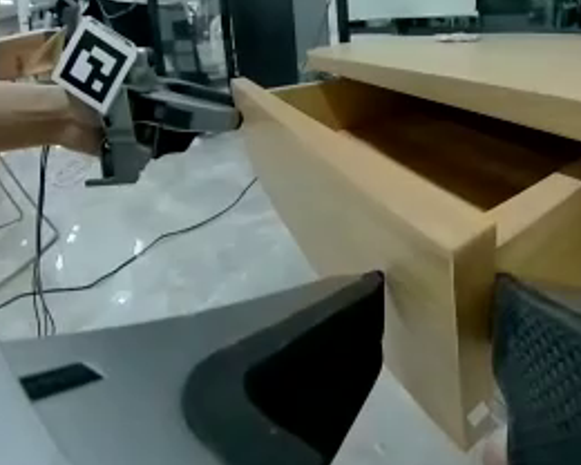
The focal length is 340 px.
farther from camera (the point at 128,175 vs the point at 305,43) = The point at 305,43
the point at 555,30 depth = 0.81 m
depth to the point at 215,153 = 1.53 m
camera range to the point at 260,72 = 1.60 m
